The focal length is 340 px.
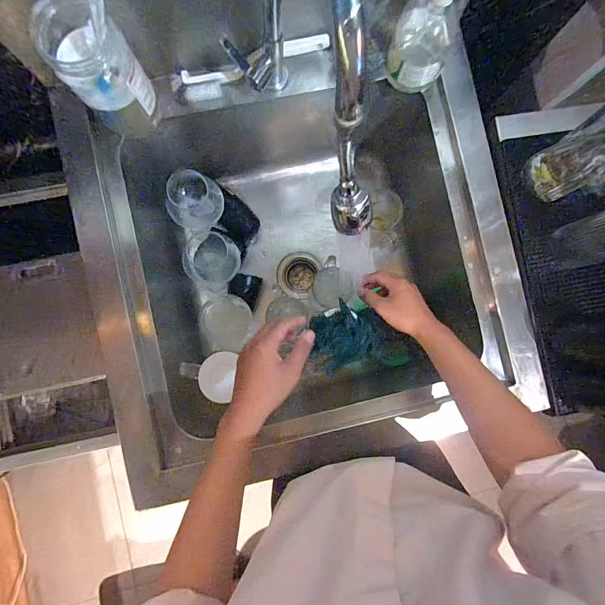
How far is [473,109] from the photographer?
21.20 inches

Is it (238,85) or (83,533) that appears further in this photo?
(83,533)

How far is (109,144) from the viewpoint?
525 mm

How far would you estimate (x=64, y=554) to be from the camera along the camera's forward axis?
4.082 feet

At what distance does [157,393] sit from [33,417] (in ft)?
1.699

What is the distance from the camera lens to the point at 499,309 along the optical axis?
523 mm

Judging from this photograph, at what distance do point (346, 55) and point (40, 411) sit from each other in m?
0.970

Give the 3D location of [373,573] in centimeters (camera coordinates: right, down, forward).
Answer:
(5.9, 22.4, 27.1)

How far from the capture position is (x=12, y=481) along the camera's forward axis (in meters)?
1.185

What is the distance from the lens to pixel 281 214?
0.803 m

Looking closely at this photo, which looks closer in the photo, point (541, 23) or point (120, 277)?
point (120, 277)

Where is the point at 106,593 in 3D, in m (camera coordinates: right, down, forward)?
(-0.684, 1.025, 1.192)

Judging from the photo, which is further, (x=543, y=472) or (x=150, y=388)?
(x=150, y=388)

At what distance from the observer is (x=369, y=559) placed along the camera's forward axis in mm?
282

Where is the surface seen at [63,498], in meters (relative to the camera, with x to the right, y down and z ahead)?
(-0.866, 0.715, 1.252)

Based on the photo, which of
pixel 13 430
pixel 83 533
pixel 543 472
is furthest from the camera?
pixel 83 533

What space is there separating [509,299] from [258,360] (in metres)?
0.402

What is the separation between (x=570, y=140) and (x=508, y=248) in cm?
15.9

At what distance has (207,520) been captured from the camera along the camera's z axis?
347 millimetres

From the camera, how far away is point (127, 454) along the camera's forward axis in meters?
0.495

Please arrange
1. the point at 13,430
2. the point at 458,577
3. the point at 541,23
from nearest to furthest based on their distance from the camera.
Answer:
1. the point at 458,577
2. the point at 541,23
3. the point at 13,430

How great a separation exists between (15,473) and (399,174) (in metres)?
1.542

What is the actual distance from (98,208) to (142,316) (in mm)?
174
